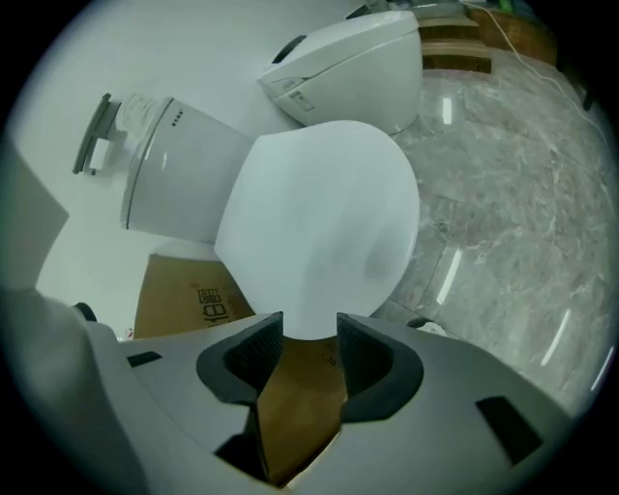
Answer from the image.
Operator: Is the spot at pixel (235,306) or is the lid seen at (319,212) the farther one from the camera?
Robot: spot at pixel (235,306)
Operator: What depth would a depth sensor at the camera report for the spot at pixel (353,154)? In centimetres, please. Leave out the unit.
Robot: 17.0
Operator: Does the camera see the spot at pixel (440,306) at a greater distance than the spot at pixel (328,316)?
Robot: Yes.
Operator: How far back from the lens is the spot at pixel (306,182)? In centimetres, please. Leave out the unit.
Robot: 21.4
